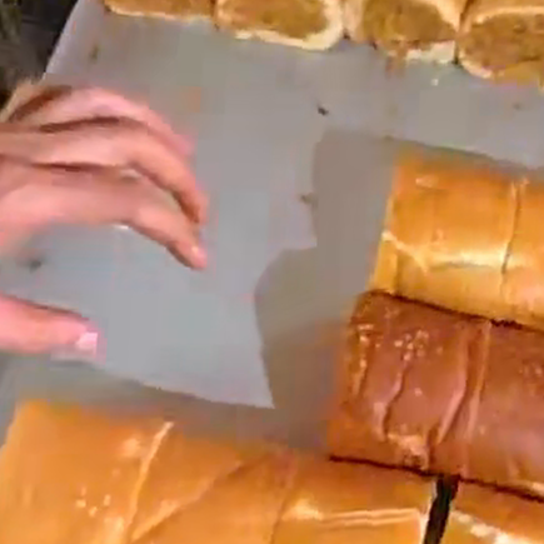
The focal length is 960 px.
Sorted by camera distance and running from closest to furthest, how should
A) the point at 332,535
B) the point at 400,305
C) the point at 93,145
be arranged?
the point at 93,145 → the point at 332,535 → the point at 400,305

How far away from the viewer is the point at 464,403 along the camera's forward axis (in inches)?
18.69

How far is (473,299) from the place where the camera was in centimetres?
51.5

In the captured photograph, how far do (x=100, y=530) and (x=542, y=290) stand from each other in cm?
25.2

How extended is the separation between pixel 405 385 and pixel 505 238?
0.335ft

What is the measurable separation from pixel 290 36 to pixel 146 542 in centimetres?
33.2

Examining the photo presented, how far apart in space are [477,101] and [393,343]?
0.213m

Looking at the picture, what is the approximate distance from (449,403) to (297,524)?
9.3cm

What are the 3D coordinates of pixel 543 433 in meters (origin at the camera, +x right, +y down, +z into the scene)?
(0.135, 0.081, 0.470)

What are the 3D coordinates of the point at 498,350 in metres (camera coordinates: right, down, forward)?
(0.117, 0.041, 0.490)

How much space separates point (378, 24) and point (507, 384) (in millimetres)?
259

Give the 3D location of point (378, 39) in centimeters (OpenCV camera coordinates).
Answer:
(7.0, -15.4, 62.2)

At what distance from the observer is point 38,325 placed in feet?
1.291

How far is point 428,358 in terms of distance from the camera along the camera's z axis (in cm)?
48.2

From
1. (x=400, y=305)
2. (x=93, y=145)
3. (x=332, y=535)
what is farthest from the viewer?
(x=400, y=305)

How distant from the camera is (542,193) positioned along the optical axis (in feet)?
1.678

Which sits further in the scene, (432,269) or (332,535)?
(432,269)

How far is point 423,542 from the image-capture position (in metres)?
0.449

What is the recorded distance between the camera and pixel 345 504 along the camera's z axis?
1.516 feet

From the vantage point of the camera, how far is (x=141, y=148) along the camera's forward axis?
1.297 ft

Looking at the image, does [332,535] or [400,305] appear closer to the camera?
[332,535]

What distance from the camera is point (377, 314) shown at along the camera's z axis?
497 mm
